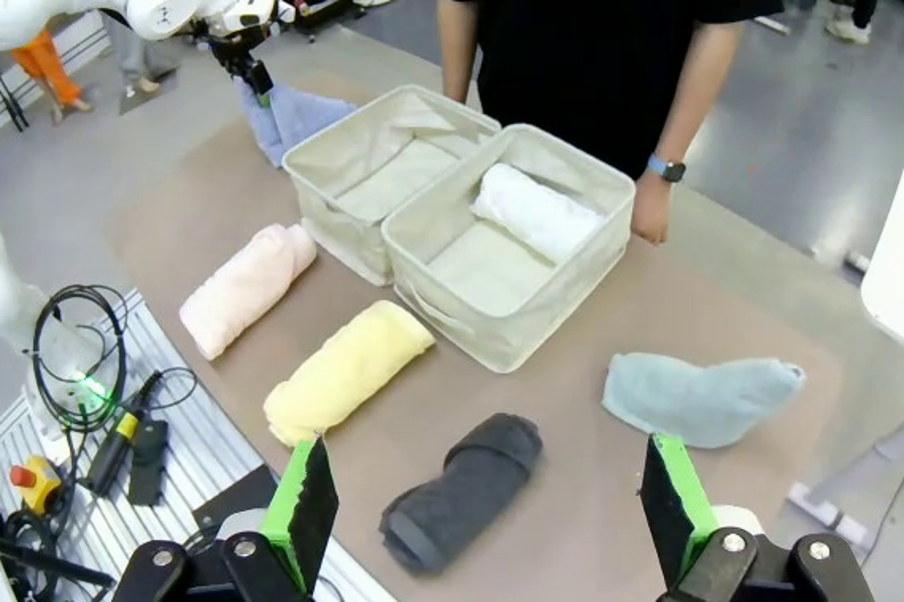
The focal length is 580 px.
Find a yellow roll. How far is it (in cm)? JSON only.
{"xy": [361, 358], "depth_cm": 67.7}
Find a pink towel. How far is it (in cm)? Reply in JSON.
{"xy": [256, 278], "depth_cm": 76.1}
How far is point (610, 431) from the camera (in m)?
0.675
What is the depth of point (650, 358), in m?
0.676
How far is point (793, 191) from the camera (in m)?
2.160
